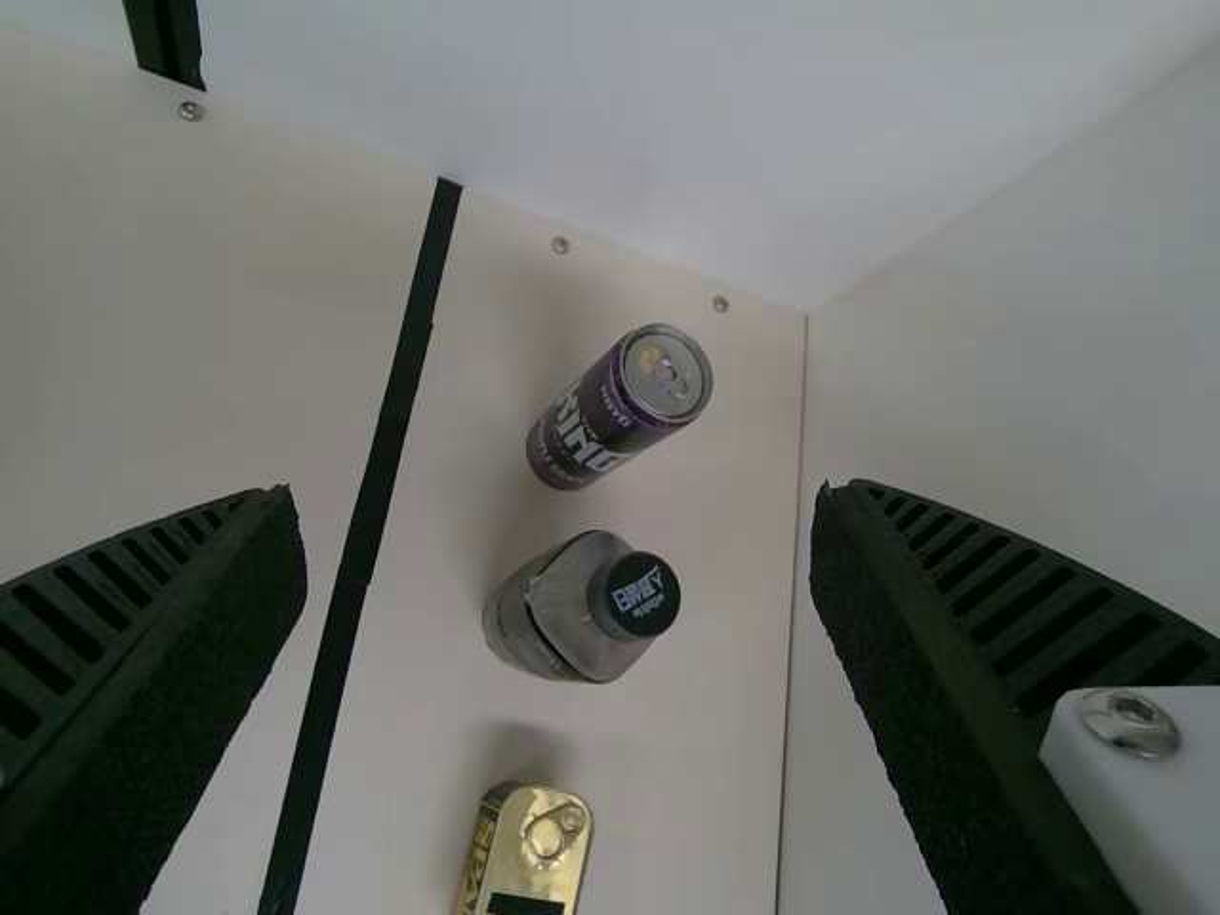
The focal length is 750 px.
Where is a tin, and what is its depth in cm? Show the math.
Pixel: (525, 853)
Edges: (470, 845), (584, 865)
Apparent size = sqrt((584 - 470)**2 + (865 - 845)**2) = 116 px
Actual size ~ 6.4 cm
Distance from the camera = focal length * actual size / apparent size = 750 * 6.4 / 116 = 41.4 cm
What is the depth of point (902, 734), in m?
0.083
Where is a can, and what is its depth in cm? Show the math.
Pixel: (620, 405)
Edges: (591, 366), (642, 451)
Apparent size = sqrt((642 - 591)**2 + (451 - 366)**2) = 99 px
Actual size ~ 5.4 cm
Distance from the camera = focal length * actual size / apparent size = 750 * 5.4 / 99 = 40.9 cm
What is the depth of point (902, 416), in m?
0.507
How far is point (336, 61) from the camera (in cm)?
45.4
